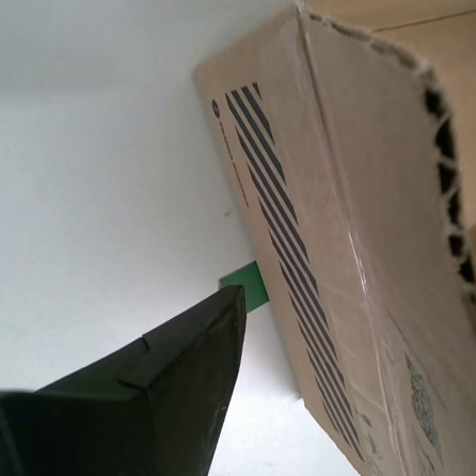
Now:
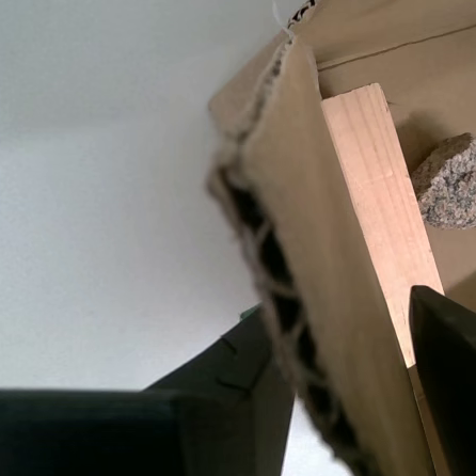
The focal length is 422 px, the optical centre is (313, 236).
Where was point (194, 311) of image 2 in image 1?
[172, 274]
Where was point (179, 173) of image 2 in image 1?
[162, 138]
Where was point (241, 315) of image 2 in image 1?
[221, 281]
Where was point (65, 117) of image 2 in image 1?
[49, 75]
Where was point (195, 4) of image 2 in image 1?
out of view
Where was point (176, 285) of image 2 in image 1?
[155, 248]
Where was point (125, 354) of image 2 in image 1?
[103, 314]
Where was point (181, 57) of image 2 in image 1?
[169, 23]
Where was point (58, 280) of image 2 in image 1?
[37, 238]
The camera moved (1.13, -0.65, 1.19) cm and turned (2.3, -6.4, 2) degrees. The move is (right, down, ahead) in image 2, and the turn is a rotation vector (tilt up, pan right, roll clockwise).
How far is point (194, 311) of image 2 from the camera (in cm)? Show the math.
In image 1: (172, 274)
Lens distortion: small
With the camera's turn undone = (172, 274) rotated by (-2.3, 6.4, -2) degrees = (224, 294)
Disparity in x = 224 - 194 = 30 px
Pixels from centre = 224 - 313 = -89 px
Depth = (focal length · move right - pixels from centre · move ahead) / disparity = (422 · 1.13 - (-89) · 1.19) / 30 = (476.86 - (-105.91)) / 30 = 582.77 / 30 = 19.4 cm
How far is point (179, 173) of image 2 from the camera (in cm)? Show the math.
In image 1: (162, 138)
Lens distortion: small
With the camera's turn undone = (162, 138) rotated by (-2.3, 6.4, -2) degrees = (211, 163)
Disparity in x = 211 - 179 = 32 px
Pixels from centre = 211 - 313 = -102 px
Depth = (focal length · move right - pixels from centre · move ahead) / disparity = (422 · 1.13 - (-102) · 1.19) / 32 = (476.86 - (-121.38)) / 32 = 598.24 / 32 = 18.7 cm
